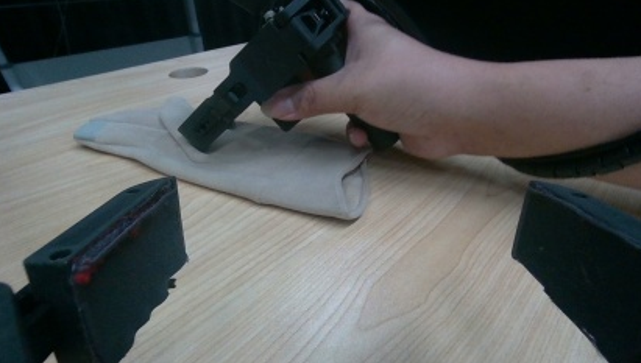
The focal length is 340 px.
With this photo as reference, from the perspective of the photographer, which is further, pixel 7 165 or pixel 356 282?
pixel 7 165

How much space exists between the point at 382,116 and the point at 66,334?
0.588 feet

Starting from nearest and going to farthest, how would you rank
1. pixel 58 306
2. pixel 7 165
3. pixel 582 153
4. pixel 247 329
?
pixel 58 306
pixel 247 329
pixel 582 153
pixel 7 165

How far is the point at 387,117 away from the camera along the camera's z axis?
7.98 inches

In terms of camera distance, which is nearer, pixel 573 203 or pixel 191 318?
pixel 573 203

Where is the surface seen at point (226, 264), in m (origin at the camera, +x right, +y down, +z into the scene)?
(-0.048, 0.042, 0.171)

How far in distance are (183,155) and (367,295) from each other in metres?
0.18

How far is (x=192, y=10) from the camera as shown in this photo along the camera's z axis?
46.25 inches

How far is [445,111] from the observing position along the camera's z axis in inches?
7.56

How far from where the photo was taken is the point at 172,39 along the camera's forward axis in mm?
1185

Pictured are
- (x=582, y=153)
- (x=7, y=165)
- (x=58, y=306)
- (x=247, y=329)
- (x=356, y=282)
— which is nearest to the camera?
(x=58, y=306)

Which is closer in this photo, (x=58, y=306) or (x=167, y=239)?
(x=58, y=306)

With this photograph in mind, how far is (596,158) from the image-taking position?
181 millimetres

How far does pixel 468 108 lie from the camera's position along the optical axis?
188 millimetres

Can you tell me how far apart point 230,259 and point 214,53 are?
0.44 meters

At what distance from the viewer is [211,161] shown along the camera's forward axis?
0.25 metres

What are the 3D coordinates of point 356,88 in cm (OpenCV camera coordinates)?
(2.1, -5.4, 19.6)

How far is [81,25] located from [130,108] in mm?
983

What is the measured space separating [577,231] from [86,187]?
26.5 cm

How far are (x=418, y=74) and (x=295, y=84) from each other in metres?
0.07

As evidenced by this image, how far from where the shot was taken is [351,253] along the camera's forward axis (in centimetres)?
17.7

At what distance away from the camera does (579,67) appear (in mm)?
176

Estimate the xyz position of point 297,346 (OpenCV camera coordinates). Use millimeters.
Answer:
(-9, 66, 136)
